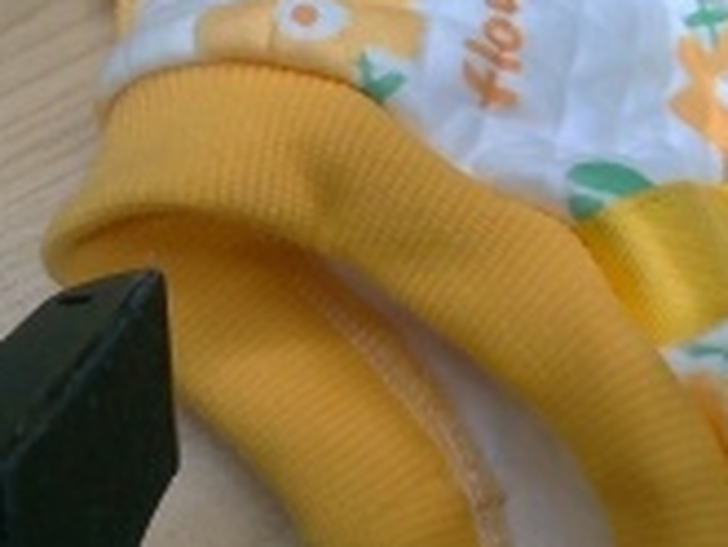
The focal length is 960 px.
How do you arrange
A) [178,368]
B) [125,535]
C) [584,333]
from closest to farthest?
[125,535] < [584,333] < [178,368]

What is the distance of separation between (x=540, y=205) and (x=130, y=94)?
0.189 feet

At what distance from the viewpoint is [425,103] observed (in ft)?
0.411

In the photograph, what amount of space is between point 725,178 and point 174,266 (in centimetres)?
8.7

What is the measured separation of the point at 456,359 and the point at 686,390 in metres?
0.033

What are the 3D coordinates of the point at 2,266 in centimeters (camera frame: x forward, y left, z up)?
(15.7, 5.8, 0.1)

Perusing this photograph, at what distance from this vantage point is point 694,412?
108 millimetres

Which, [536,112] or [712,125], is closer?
[536,112]

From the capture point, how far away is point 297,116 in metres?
0.123

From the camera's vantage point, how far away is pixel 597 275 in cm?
11.7

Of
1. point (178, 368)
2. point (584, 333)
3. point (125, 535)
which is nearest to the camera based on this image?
point (125, 535)

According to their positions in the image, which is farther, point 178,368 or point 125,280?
point 178,368

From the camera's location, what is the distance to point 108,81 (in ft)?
0.446

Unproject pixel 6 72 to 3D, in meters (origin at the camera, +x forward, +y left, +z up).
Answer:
(0.171, 0.062, 0.035)

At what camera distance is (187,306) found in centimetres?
13.4

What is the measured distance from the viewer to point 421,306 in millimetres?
123

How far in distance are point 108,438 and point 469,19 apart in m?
0.077

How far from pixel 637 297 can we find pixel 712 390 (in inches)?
0.57

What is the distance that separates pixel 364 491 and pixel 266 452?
0.048 feet

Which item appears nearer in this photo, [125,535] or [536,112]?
[125,535]

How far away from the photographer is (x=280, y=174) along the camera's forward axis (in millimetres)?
122

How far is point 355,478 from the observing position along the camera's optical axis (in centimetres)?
12.9

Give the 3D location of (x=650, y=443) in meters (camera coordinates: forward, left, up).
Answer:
(0.107, -0.033, -0.019)
